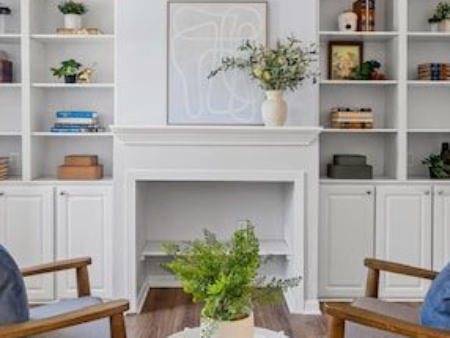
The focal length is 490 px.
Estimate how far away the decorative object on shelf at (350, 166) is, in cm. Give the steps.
Endpoints: (326, 167), (372, 167)
True span ≈ 33.1 cm
Span in pixels = 372 - 326 = 46 px
Depth = focal length · true span / span in pixels = 490 · 33.1 / 46 = 352.6 cm
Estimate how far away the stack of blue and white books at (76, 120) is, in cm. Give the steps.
Endpoints: (50, 128), (104, 129)
True span ≈ 40.2 cm
Span in pixels = √((104 - 50)² + (129 - 128)²) = 54 px
Depth = focal length · true span / span in pixels = 490 · 40.2 / 54 = 364.8 cm
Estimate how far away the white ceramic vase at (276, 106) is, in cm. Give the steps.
Endpoints: (274, 90), (274, 127)
True span ≈ 25.1 cm
Span in pixels = 127 - 90 = 37 px
Depth = focal length · true span / span in pixels = 490 · 25.1 / 37 = 332.4 cm
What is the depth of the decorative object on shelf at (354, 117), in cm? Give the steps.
Endpoints: (329, 118), (373, 118)
True span ≈ 32.5 cm
Span in pixels = 373 - 329 = 44 px
Depth = focal length · true span / span in pixels = 490 · 32.5 / 44 = 361.9 cm
